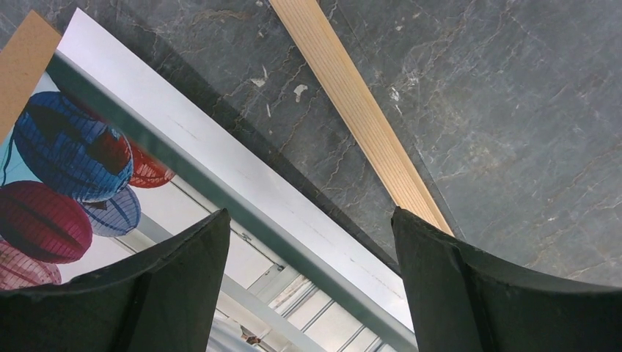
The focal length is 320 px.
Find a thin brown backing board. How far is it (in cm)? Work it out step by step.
Location: (301, 15)
Endpoints: (347, 126), (378, 107)
Size in pixels = sqrt((378 - 347)**2 + (126 - 107)**2) = 36 px
True size ~ 2.1 cm
Distance from the camera = focal length * true size / size in pixels = 320 * 2.1 / 36 = 18.7 cm
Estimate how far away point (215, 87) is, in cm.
19.2
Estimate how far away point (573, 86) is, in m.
0.176
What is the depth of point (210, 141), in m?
0.184
